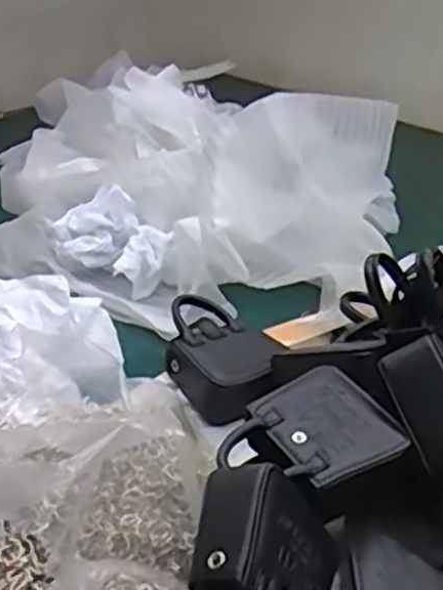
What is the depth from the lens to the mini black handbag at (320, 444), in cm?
41.3
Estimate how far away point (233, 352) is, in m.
0.524
